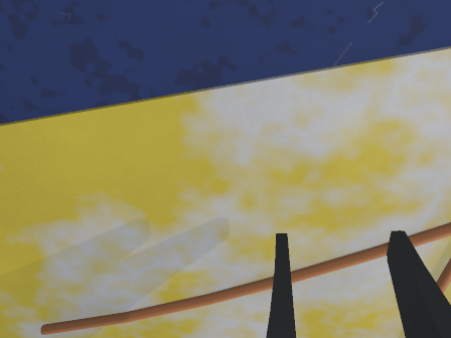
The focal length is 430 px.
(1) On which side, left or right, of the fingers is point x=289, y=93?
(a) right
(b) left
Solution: b
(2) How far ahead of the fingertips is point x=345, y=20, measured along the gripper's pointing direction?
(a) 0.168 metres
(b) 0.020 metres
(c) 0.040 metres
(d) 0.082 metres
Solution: c
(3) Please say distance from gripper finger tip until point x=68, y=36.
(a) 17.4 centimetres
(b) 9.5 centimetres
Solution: b
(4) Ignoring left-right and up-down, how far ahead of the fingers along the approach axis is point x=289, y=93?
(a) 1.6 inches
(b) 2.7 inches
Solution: a
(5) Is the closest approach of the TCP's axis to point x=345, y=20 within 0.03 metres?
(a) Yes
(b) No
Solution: b
